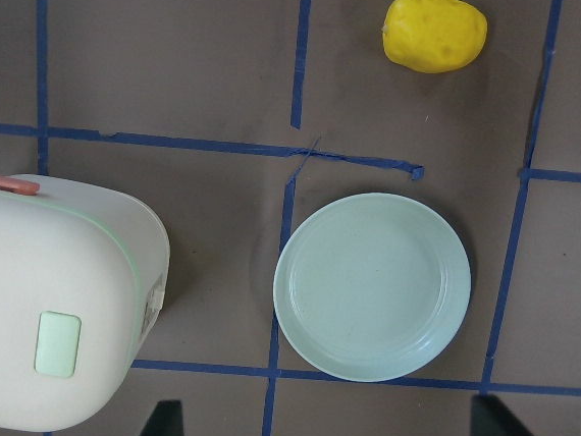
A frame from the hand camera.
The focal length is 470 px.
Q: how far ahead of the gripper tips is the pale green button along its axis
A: 5.8 inches or so.
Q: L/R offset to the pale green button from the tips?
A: My estimate is 6.4 inches left.
